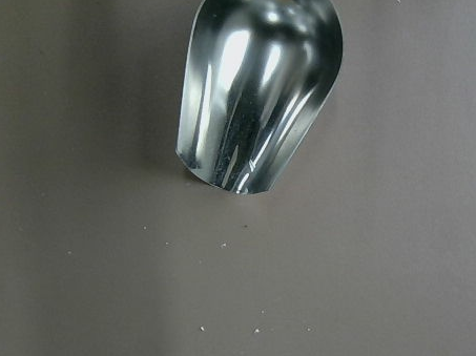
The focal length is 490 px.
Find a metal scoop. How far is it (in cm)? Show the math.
Pixel: (265, 42)
Endpoints: (186, 66), (332, 85)
Size in pixels = √((332 - 186)² + (85 - 66)²) = 147 px
Real size ≈ 9.5 cm
Distance = focal length · real size / size in pixels = 490 · 9.5 / 147 = 31.7 cm
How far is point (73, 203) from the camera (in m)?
0.339
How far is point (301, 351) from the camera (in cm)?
36.2
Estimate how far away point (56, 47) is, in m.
0.333
